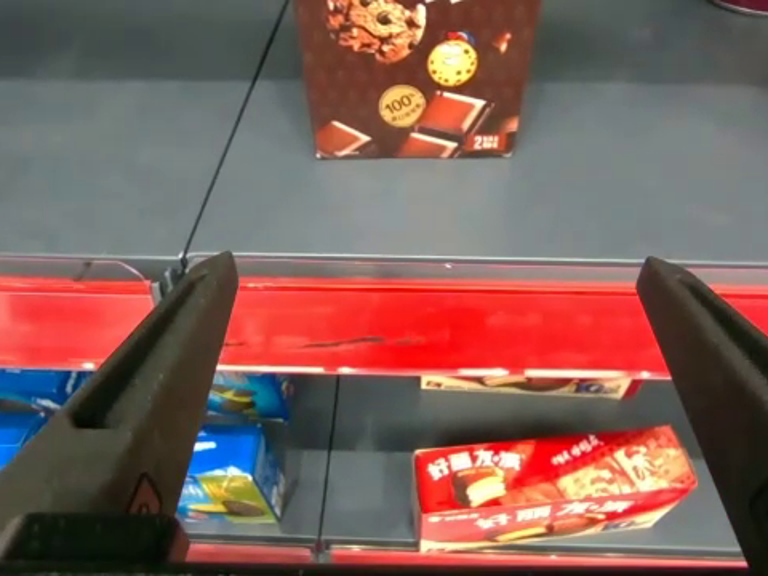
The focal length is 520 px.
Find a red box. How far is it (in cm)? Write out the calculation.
Pixel: (551, 479)
Edges: (418, 501), (695, 473)
Size in the image = √((695 - 418)² + (501 - 473)²) = 278 px
Actual size ≈ 25.0 cm
Distance = focal length · actual size / size in the image = 520 · 25.0 / 278 = 46.8 cm
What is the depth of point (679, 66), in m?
0.377
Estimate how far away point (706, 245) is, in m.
0.272
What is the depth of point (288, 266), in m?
0.265
